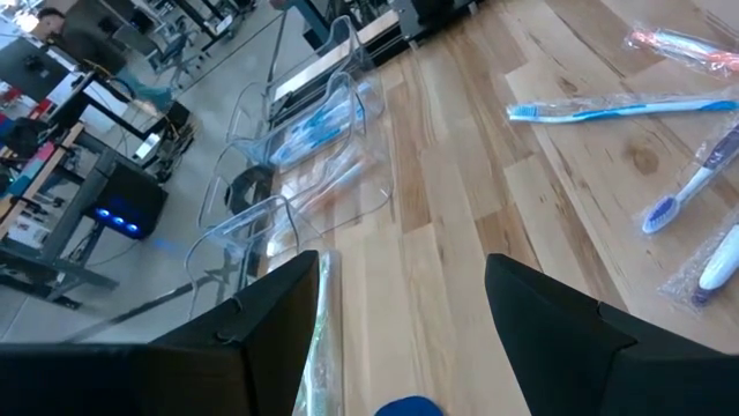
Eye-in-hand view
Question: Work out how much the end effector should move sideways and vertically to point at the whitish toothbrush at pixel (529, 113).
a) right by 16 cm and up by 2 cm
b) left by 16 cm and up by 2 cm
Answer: a)

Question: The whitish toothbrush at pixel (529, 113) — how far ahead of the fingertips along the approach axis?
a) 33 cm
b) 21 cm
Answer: a)

